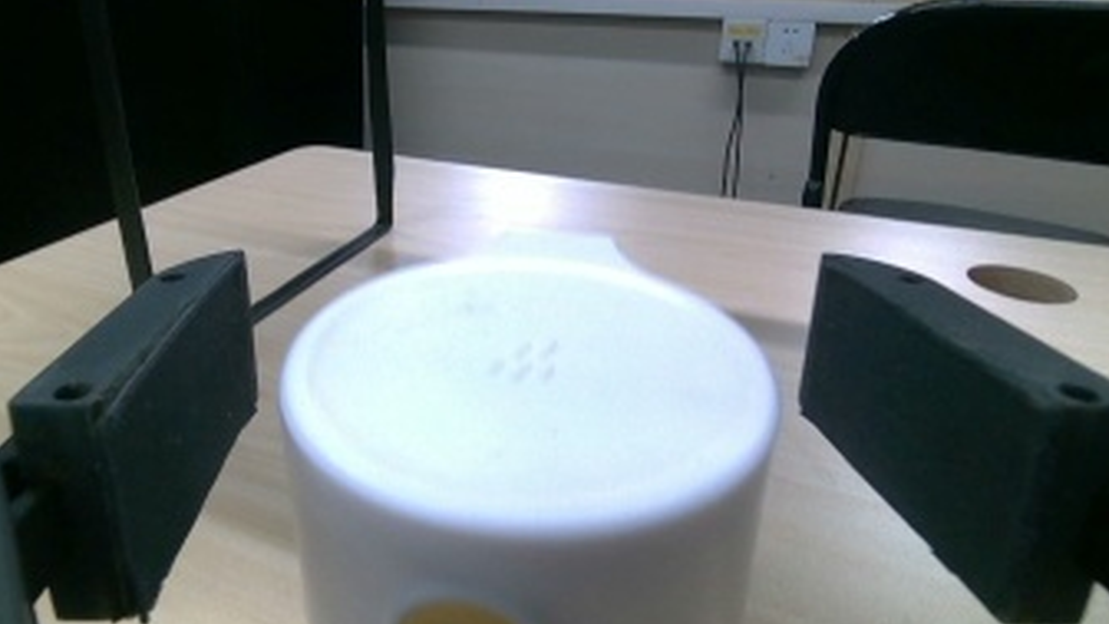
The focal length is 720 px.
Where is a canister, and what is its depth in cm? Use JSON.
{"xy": [526, 460], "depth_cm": 7.2}
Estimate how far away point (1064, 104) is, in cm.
72.8
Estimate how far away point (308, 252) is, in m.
0.45
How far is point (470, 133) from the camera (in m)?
1.74
